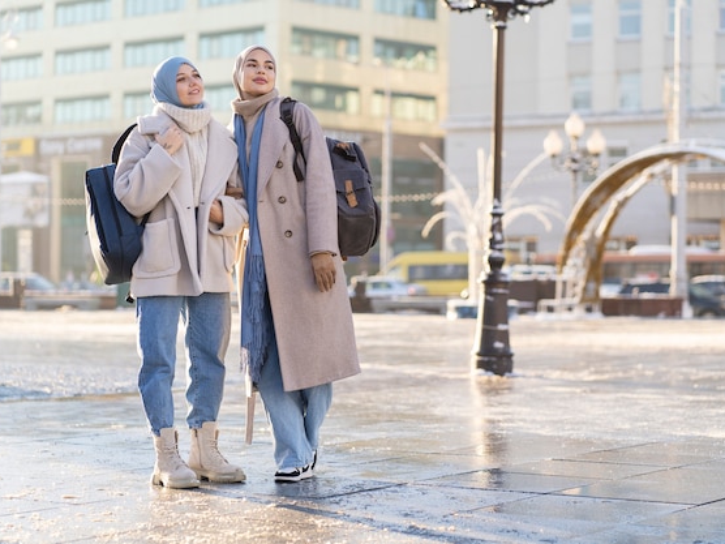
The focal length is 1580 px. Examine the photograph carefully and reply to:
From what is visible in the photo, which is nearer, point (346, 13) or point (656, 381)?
point (656, 381)

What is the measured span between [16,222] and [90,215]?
73561mm

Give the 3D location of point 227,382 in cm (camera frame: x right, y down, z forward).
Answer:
(-116, 96, 1365)

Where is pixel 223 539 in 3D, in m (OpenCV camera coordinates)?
(-0.46, 0.88, 5.22)

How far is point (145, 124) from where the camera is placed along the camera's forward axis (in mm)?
6659

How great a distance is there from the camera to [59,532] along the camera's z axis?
535 cm

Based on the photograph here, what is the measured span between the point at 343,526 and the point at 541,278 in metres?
37.8

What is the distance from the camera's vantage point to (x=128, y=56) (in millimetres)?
77601

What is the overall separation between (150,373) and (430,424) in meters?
3.21

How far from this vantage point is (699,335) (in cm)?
2584

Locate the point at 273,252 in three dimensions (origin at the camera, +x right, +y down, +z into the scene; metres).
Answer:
(-0.38, -0.08, 6.72)

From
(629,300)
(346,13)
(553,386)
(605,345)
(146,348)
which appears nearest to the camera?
(146,348)

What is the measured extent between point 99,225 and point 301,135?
3.09 feet

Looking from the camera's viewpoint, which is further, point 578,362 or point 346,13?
point 346,13

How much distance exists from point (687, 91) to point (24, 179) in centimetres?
3336

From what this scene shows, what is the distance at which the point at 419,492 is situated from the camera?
630 centimetres

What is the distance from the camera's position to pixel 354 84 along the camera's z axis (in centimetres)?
7563

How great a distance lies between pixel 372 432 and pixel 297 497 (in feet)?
9.15

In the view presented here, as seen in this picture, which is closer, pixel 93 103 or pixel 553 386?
pixel 553 386

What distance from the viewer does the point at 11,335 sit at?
2406cm

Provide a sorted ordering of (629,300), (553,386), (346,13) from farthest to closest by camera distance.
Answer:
(346,13) → (629,300) → (553,386)

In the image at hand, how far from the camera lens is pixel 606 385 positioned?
13446mm

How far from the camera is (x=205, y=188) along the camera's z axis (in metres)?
6.72
